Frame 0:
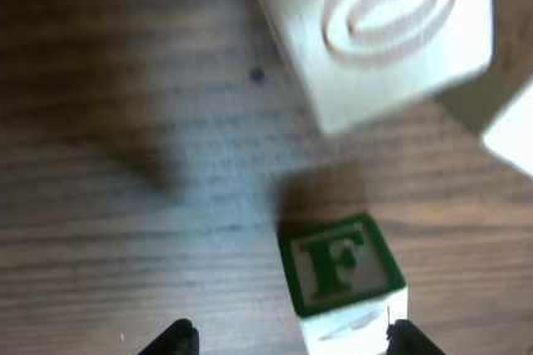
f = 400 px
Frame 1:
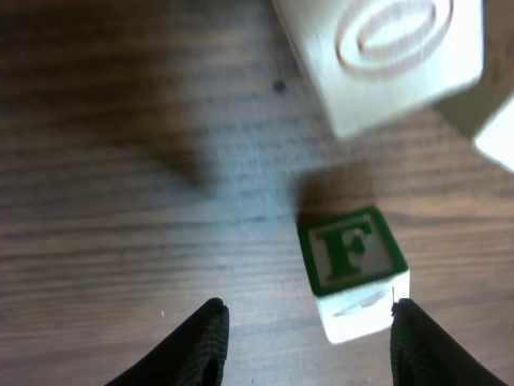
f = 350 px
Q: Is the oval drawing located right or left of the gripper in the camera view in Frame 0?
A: right
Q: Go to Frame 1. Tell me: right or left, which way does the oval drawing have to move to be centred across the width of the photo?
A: left
